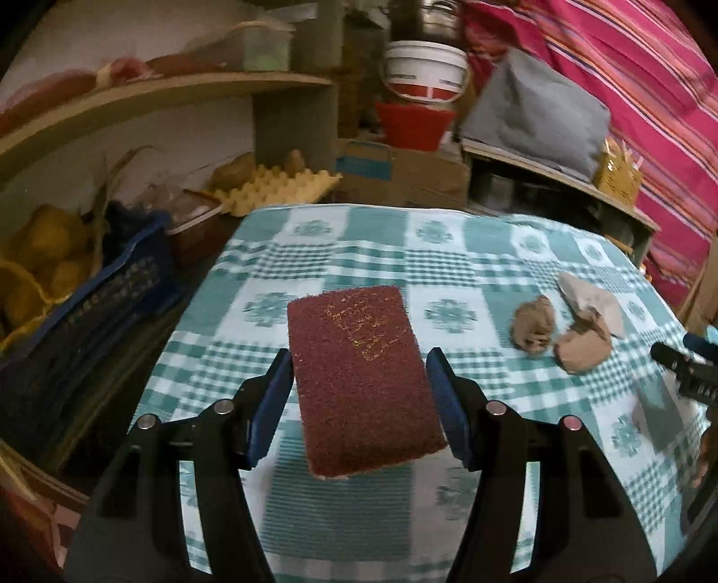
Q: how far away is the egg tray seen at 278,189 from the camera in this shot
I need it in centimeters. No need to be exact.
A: It's 60cm away.
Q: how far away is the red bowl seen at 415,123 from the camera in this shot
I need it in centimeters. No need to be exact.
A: It's 64cm away.
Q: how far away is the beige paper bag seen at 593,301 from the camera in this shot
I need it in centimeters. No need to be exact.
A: It's 21cm away.
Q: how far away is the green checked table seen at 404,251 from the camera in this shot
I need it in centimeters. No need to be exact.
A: It's 32cm away.
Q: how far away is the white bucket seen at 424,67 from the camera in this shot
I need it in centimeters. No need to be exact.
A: It's 67cm away.
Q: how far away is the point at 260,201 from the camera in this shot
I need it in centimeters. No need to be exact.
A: It's 54cm away.
